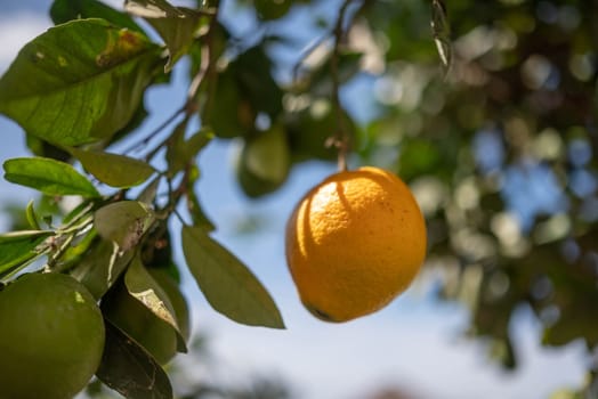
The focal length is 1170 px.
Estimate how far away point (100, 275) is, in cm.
60.8
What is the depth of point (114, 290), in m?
0.612
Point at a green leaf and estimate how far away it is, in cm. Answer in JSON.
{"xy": [228, 282], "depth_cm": 60.6}
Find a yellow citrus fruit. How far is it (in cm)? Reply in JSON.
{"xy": [355, 243], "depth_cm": 61.4}
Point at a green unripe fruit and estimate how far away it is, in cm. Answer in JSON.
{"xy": [147, 319], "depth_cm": 60.4}
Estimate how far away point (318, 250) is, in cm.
61.8
